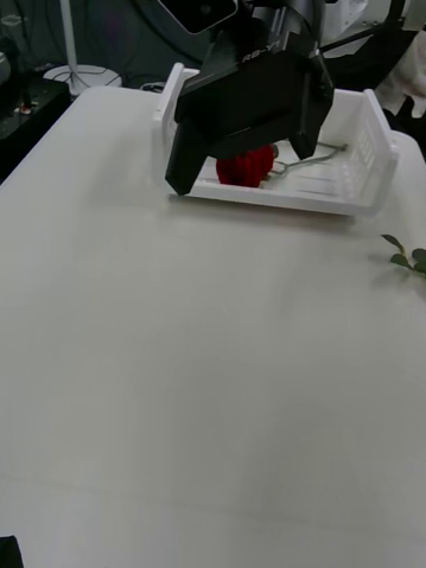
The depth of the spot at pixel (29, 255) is 63 cm.
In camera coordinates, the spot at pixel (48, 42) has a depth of 324 cm.
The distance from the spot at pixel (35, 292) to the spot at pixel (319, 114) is 40 cm.
